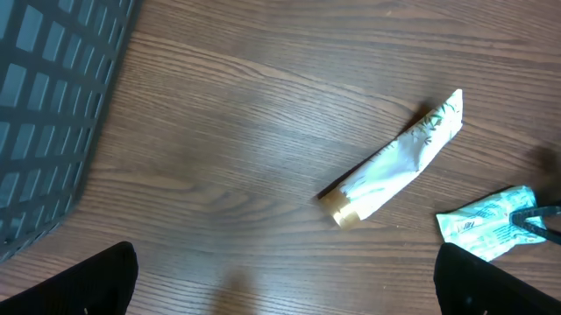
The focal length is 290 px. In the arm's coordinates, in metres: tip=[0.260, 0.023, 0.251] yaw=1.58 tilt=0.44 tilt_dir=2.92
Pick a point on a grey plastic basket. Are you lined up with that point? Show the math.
Grey plastic basket: pixel (65, 36)
Where the gripper would land: (258, 180)
Gap right in the image ≈ -0.151 m
Gap up in the image ≈ 0.122 m
Image right, in the arm's axes = (cos(yaw), sin(yaw)) = (cos(1.58), sin(1.58)) = (-0.009, 1.000)
Image up, in the arm's axes = (-sin(yaw), cos(yaw)) = (-1.000, -0.009)
Move = gap right × image right + gap up × image up = -0.151 × (-0.009, 1.000) + 0.122 × (-1.000, -0.009) = (-0.121, -0.152) m
New position = tip + move = (0.260, 0.023) + (-0.121, -0.152) = (0.139, -0.129) m
Length of the move = √((-0.121)² + (-0.152)²) = 0.194 m
Lined up (within 0.02 m)? 0.194 ≥ 0.02, so no
